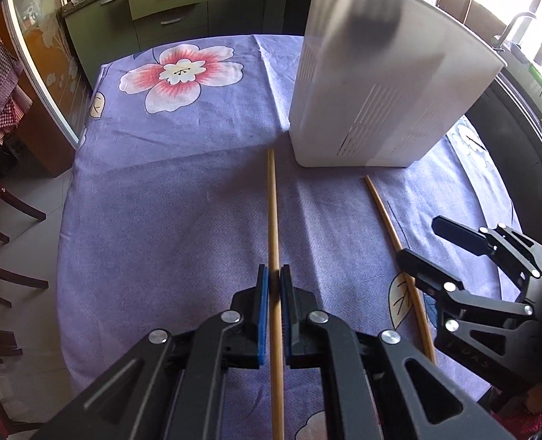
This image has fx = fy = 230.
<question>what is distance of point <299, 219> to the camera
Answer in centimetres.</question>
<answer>17.4 cm</answer>
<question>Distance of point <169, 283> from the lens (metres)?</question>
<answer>0.146 m</answer>
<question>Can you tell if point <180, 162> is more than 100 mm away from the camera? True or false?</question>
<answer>True</answer>
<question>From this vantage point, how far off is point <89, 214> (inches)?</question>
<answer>6.1 in</answer>
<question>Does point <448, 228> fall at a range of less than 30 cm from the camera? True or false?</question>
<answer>True</answer>
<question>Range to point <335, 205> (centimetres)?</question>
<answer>18.2 cm</answer>
